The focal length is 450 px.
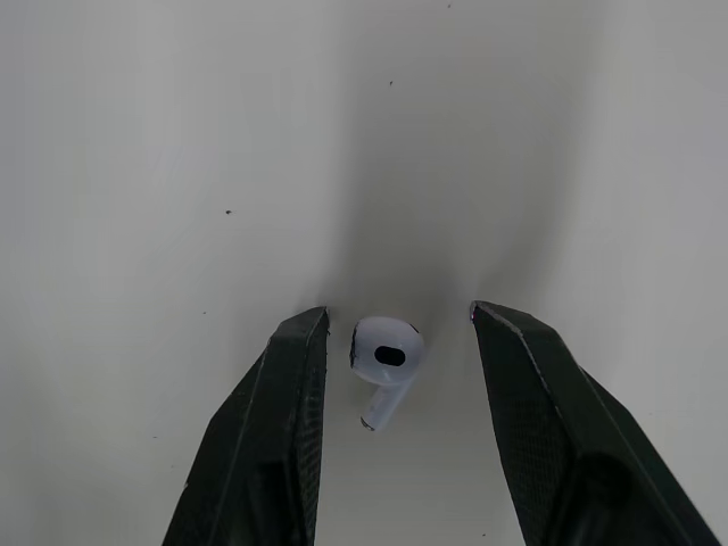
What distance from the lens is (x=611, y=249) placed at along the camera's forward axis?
0.10 meters

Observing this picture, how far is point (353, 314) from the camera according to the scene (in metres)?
0.10

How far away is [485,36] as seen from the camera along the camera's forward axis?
84 millimetres

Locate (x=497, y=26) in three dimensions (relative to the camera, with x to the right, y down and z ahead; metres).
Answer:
(0.025, -0.047, 0.084)

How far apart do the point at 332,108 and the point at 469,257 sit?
4.3 centimetres

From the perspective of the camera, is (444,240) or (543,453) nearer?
(543,453)

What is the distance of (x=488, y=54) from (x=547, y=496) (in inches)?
3.08

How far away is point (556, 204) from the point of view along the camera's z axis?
0.10m

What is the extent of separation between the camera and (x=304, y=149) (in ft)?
0.30

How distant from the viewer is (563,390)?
0.07 m

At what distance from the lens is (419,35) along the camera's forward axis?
3.30 inches

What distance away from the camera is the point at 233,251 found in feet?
0.32

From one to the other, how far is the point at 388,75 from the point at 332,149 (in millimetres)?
18

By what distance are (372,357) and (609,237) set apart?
60 millimetres

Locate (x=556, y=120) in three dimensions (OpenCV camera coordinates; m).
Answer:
(0.039, -0.032, 0.090)

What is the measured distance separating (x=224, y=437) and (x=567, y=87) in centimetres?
8.9

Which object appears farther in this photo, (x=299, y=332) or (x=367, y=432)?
(x=367, y=432)

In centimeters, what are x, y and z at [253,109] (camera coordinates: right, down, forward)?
(-2.2, -3.3, 8.8)

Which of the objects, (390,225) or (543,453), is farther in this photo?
(390,225)

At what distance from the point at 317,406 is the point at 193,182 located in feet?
0.17

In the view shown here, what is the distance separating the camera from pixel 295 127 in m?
0.09
